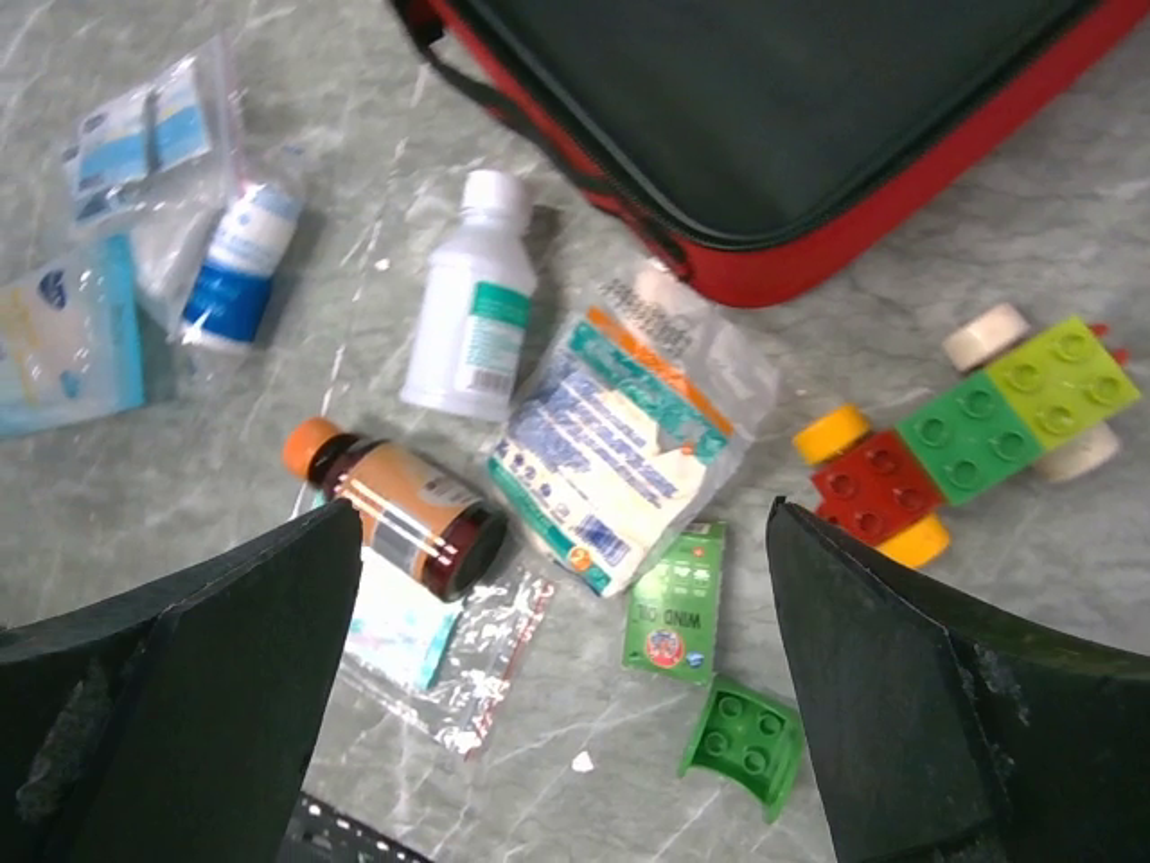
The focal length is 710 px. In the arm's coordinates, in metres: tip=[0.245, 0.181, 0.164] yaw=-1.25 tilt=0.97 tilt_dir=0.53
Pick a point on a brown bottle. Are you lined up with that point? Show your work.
Brown bottle: at (428, 525)
Spot straight below the gripper: (680, 493)
Error right in the picture ≈ -0.095 m
Error up in the picture ≈ -0.013 m
Picture right, in the arm's axes = (cos(yaw), sin(yaw)) = (cos(-1.25), sin(-1.25)) = (0.315, -0.949)
Picture up, in the arm's axes = (-sin(yaw), cos(yaw)) = (0.949, 0.315)
Move = error right × picture right + error up × picture up = -0.095 × (0.315, -0.949) + (-0.013) × (0.949, 0.315) = (-0.042, 0.086) m
Goal = tip + move = (0.245, 0.181) + (-0.042, 0.086) = (0.203, 0.267) m
Distance to move = √((-0.042)² + 0.086²) = 0.096 m
Lined up (within 0.02 m)? 0.096 ≥ 0.02, so no
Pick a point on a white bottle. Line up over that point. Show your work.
White bottle: at (480, 279)
Spot straight below the gripper: (680, 493)
Error right in the picture ≈ -0.072 m
Error up in the picture ≈ 0.083 m
Picture right, in the arm's axes = (cos(yaw), sin(yaw)) = (cos(-1.25), sin(-1.25)) = (0.315, -0.949)
Picture up, in the arm's axes = (-sin(yaw), cos(yaw)) = (0.949, 0.315)
Move = error right × picture right + error up × picture up = -0.072 × (0.315, -0.949) + 0.083 × (0.949, 0.315) = (0.056, 0.094) m
Goal = tip + move = (0.245, 0.181) + (0.056, 0.094) = (0.301, 0.275) m
Distance to move = √(0.056² + 0.094²) = 0.109 m
Already lined up (within 0.02 m)? 0.109 ≥ 0.02, so no
